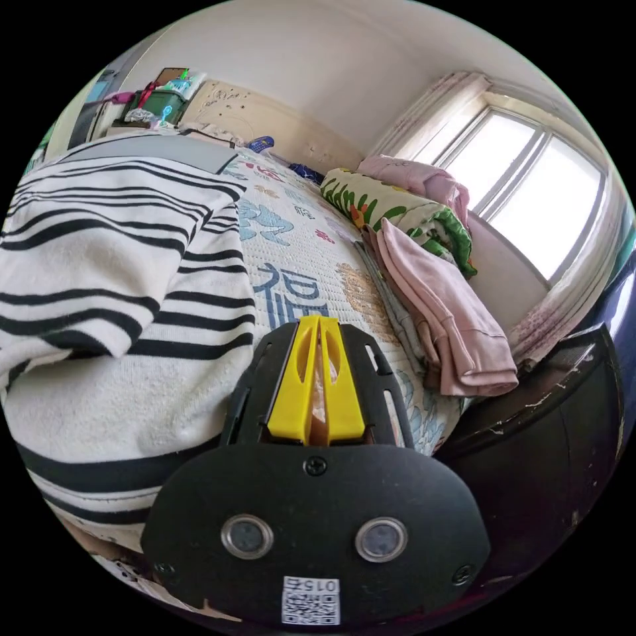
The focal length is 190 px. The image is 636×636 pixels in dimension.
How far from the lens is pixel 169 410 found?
76 mm

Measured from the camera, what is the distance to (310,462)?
0.153ft

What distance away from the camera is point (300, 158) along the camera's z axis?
203.8cm

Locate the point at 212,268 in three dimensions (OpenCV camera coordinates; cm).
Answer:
(-9.9, -5.1, 15.9)

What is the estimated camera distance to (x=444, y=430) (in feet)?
0.863

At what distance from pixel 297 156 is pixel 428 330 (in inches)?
115.89

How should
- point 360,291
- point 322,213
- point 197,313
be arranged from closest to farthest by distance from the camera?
point 197,313 < point 360,291 < point 322,213

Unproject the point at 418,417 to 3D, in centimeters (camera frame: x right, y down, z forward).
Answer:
(15.0, 13.9, 22.8)

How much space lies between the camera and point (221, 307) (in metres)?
0.136

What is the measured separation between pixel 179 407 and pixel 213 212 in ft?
0.829

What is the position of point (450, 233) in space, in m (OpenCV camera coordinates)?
(0.727, -0.477, 0.790)

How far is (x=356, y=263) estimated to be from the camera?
45.7 centimetres

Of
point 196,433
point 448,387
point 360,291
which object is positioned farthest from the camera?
point 360,291

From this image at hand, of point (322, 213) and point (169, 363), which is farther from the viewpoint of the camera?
point (322, 213)

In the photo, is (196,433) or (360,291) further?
(360,291)

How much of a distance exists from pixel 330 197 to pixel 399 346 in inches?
51.75

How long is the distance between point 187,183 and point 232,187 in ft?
0.247

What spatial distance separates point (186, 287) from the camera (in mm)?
126

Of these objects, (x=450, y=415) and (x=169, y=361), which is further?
(x=450, y=415)

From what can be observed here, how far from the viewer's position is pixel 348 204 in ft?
3.326

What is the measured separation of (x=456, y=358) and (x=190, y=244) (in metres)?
0.396

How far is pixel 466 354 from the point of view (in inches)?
9.08

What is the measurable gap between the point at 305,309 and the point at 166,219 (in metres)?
0.181
